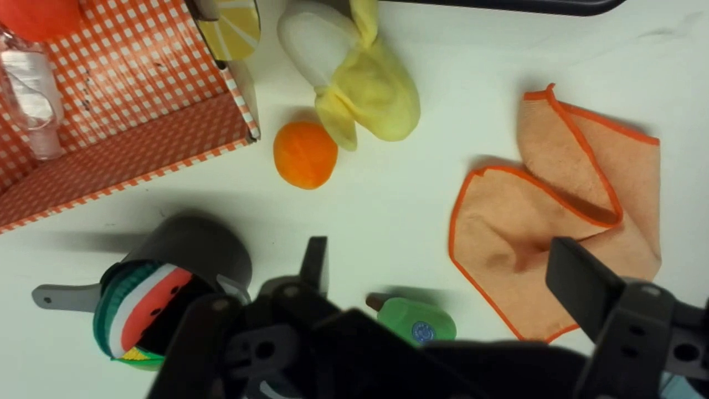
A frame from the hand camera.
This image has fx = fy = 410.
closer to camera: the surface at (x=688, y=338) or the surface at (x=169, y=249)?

the surface at (x=688, y=338)

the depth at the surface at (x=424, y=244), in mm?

413 mm

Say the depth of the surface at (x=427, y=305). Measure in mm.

429 mm

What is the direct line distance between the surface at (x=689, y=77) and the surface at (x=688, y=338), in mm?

310 mm

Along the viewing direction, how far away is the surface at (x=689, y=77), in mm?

326 mm

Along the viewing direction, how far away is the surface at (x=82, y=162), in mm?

330 mm

